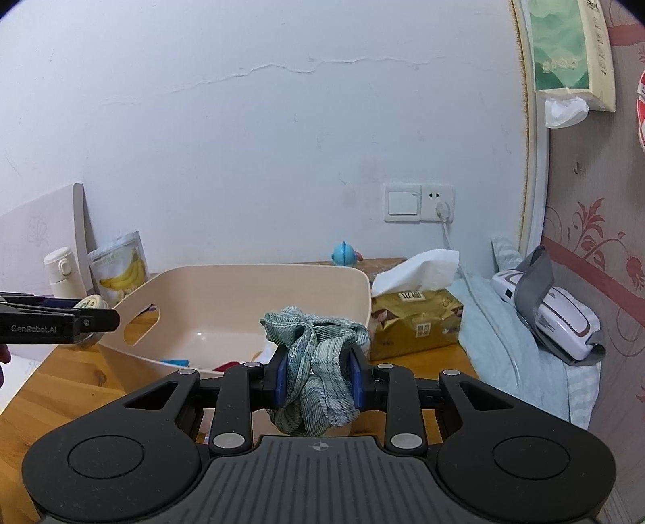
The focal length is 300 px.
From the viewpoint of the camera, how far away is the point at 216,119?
566 millimetres

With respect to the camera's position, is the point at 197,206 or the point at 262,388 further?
the point at 197,206

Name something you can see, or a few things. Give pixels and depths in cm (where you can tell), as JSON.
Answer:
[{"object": "table", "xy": [60, 379]}, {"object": "cloth", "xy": [319, 363], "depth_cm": 11.8}]

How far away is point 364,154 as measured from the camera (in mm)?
610

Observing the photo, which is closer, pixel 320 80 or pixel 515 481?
pixel 515 481

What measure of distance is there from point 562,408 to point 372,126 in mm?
667

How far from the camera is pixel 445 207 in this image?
0.656 metres

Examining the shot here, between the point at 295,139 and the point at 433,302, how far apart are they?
44.5cm

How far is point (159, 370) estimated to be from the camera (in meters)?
0.224

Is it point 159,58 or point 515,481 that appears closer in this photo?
point 515,481

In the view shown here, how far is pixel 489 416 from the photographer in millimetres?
61

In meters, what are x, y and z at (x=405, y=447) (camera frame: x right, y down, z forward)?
(0.018, 0.035, 0.055)

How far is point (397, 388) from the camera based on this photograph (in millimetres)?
82

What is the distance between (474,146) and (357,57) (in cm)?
33.7

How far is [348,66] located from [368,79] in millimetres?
52

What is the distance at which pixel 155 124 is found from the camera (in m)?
0.558

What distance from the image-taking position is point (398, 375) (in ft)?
0.295

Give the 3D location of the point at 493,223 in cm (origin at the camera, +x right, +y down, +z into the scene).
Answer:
(44.7, -15.5, 67.7)
